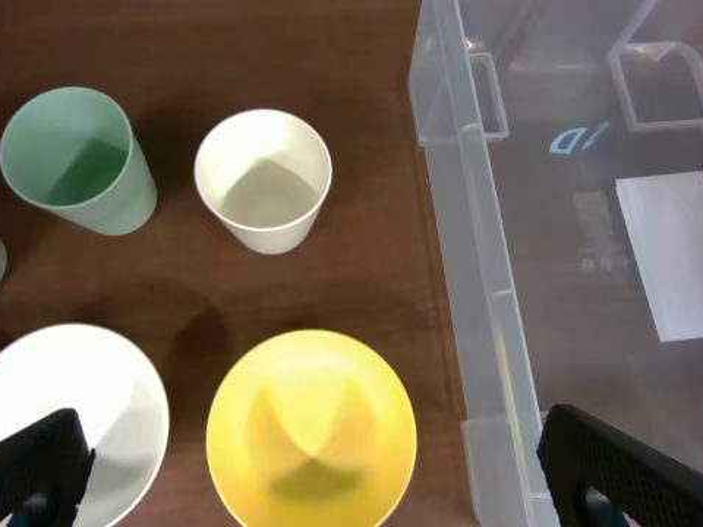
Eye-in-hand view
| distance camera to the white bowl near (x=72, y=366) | 29.9 cm. |
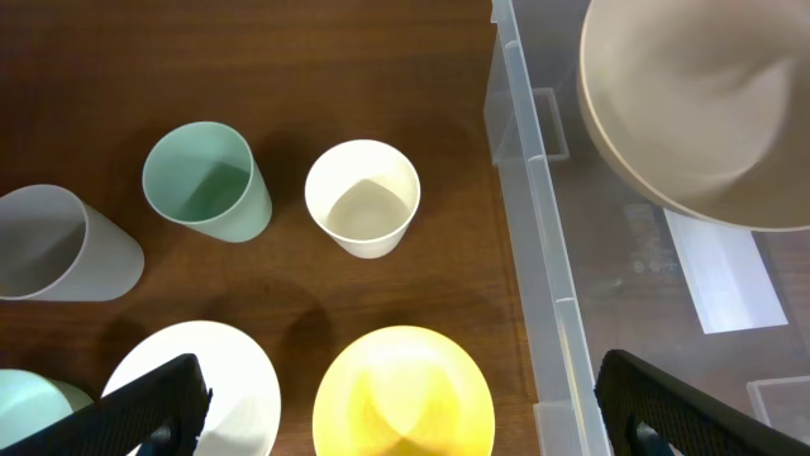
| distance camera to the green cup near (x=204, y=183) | 34.0 cm. |
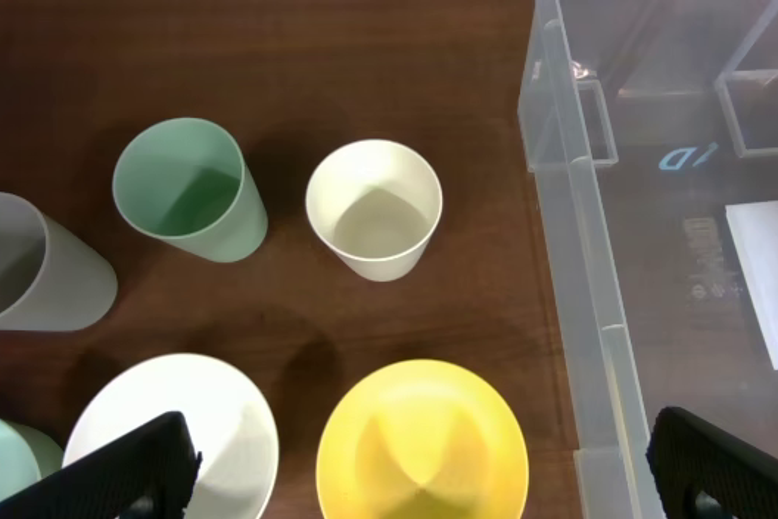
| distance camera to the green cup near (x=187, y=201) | 33.7 cm. |
